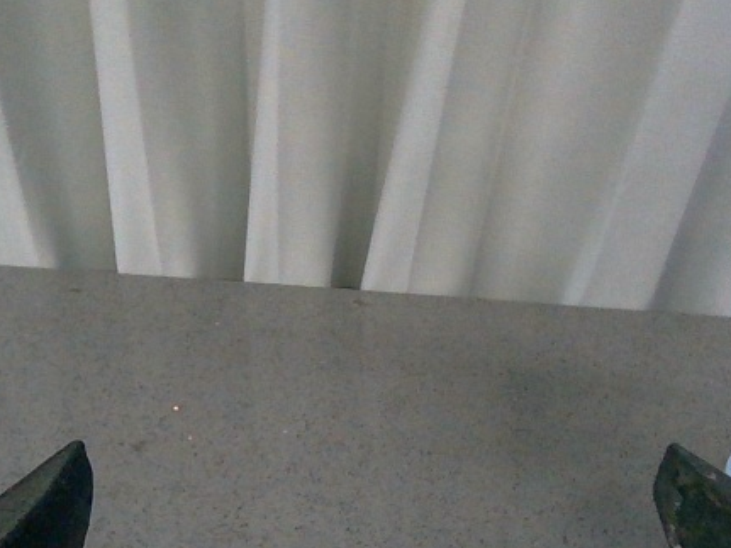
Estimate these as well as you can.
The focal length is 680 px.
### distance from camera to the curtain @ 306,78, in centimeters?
57.2

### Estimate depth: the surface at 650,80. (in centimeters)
60.0

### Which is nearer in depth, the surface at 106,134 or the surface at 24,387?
surface at 24,387

